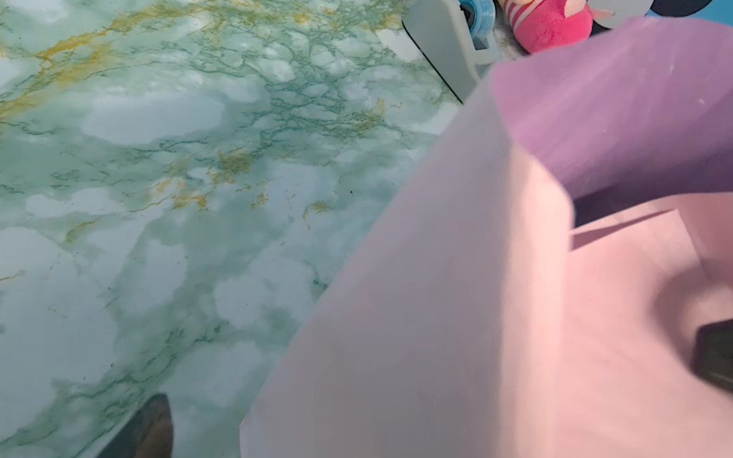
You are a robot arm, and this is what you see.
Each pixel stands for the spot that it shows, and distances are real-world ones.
dist the point at (384, 141) to the point at (285, 125): 3 in
nearer of the point at (285, 125) and the point at (646, 329): The point at (646, 329)
measured depth of the point at (709, 238): 6 in
nearer item, the point at (111, 96) vs the point at (86, 248): The point at (86, 248)
sensor-to-point at (384, 141) distance: 13 in
the point at (111, 96) distance from the point at (54, 237): 4 in
the point at (54, 237) distance from lens: 8 in
